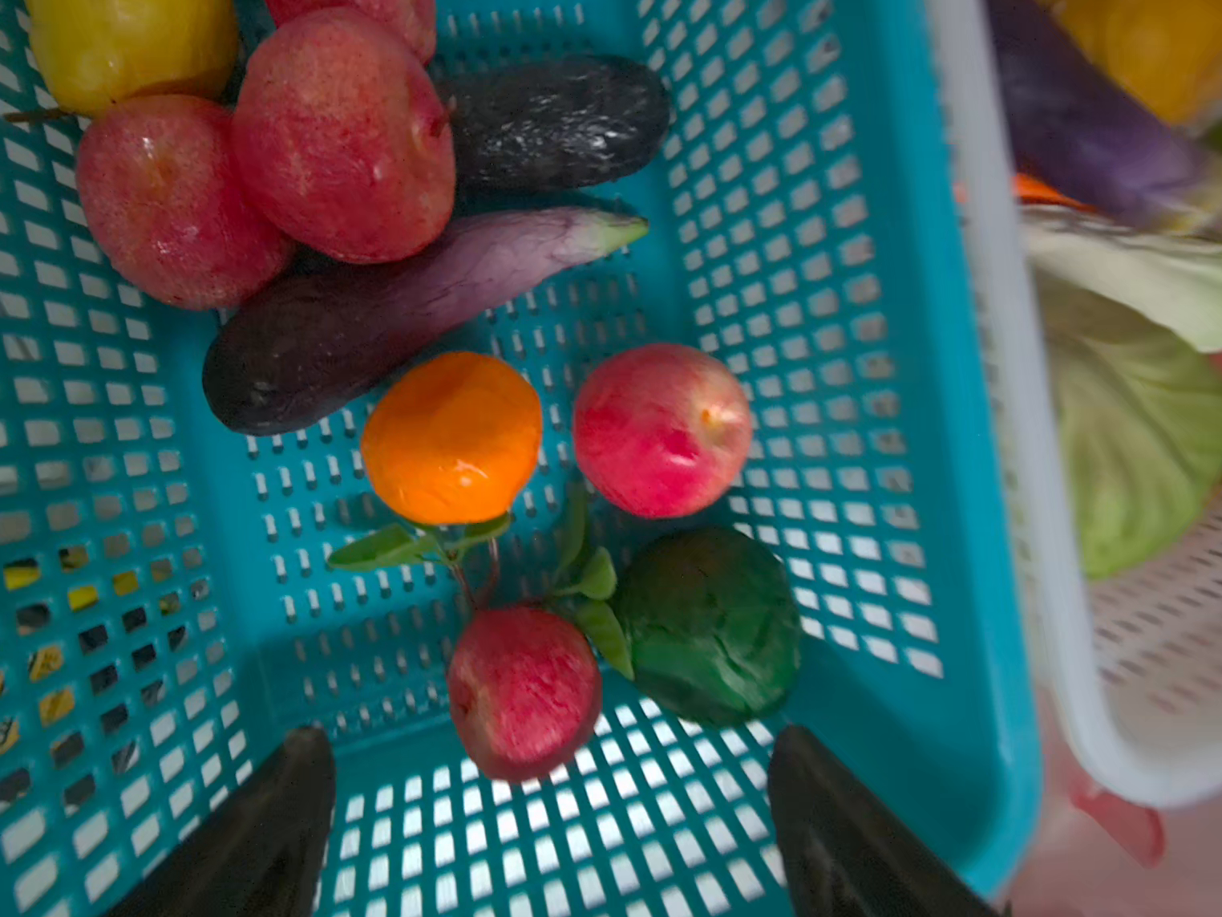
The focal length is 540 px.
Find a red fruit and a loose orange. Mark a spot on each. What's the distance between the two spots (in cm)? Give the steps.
Red fruit: pixel (524, 691), depth ≈ 17.2 cm
Loose orange: pixel (451, 437), depth ≈ 16.3 cm
Offset in the image plane ≈ 7.9 cm
Depth offset = 17.2 - 16.3 = 0.9 cm
Straight-line distance = √(offset in the image plane² + depth offset²) = √(7.9² + 0.9²) = 8.0 cm
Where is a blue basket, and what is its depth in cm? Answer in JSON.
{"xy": [868, 221], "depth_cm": 15.1}
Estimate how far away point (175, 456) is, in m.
0.187
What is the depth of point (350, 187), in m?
0.144
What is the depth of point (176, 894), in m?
0.060
